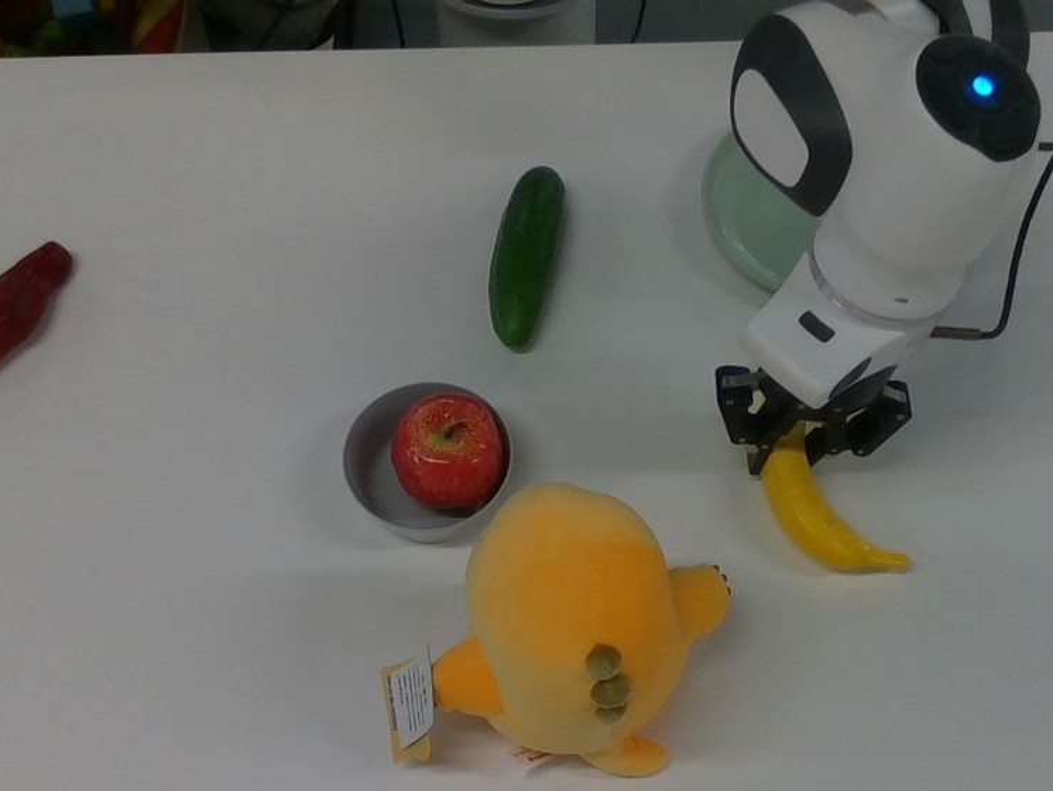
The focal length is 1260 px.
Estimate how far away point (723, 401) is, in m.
0.83
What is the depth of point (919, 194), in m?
0.63
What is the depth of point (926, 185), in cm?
62.4
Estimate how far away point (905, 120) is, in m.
0.61
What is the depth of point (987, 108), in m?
0.61
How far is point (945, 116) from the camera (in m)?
0.60
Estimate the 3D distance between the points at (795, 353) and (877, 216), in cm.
9.2
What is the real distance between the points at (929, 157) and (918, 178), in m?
0.01
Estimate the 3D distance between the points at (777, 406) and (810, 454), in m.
0.07
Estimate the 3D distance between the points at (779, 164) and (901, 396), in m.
0.22
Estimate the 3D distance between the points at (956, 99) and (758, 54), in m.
0.12
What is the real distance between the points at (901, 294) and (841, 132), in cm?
9.5
